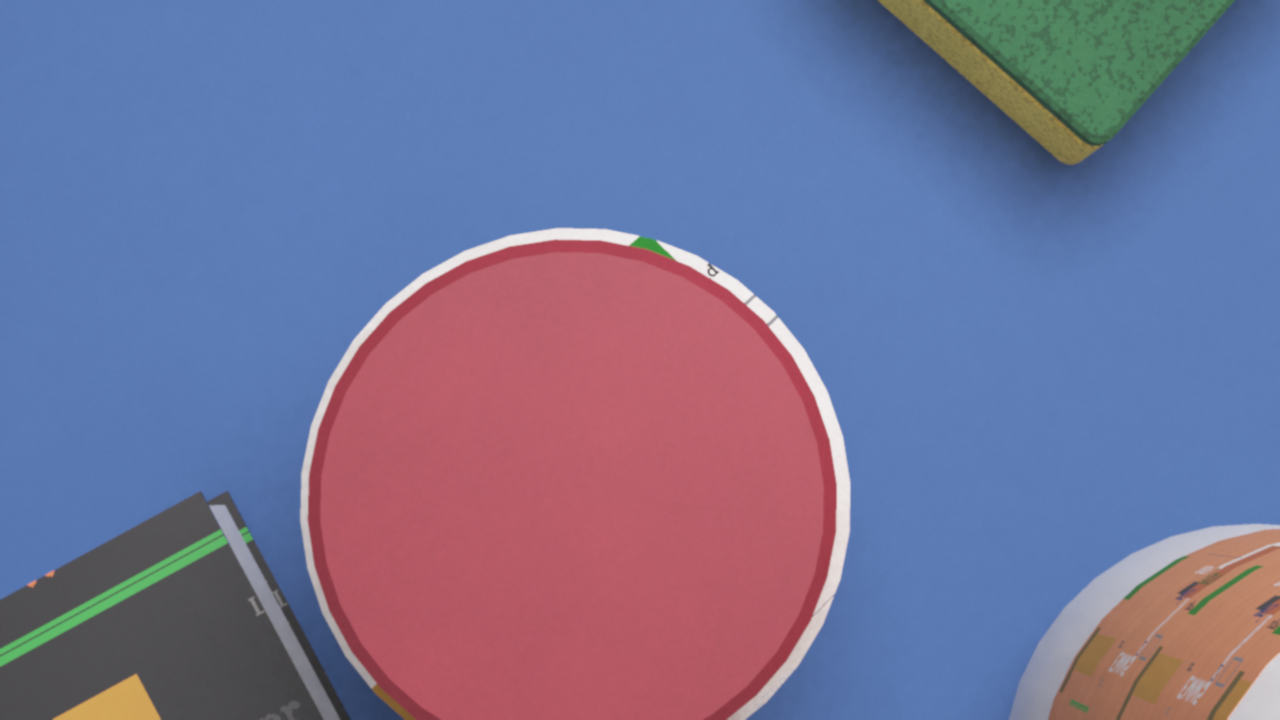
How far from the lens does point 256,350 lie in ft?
1.586

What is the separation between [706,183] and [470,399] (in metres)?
0.116

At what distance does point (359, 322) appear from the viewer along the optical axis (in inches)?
19.05

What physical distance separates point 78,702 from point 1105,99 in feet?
0.647

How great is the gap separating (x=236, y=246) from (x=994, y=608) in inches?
5.86

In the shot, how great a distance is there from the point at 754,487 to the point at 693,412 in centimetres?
1.3

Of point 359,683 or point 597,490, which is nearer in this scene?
point 597,490

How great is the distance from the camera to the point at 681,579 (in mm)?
379

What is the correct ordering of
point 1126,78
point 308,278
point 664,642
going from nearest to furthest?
point 664,642 → point 1126,78 → point 308,278

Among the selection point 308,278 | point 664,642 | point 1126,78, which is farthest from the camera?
point 308,278

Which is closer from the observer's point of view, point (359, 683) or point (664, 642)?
point (664, 642)

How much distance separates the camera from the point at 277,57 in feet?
1.594

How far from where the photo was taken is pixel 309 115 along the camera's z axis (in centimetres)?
48.5

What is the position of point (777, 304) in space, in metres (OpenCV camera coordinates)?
(0.024, -0.010, 0.484)

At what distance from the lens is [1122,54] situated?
0.453 m

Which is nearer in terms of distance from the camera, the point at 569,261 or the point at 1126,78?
the point at 569,261

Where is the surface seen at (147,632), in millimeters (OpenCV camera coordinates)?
(-81, 45, 451)

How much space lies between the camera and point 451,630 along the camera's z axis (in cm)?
37.9

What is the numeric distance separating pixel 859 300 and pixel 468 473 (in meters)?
0.124

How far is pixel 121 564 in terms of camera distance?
1.480 feet

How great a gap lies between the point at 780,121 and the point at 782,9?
20 millimetres

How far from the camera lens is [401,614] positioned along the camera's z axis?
1.244ft

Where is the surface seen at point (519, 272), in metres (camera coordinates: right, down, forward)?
(-0.017, -0.012, 0.381)
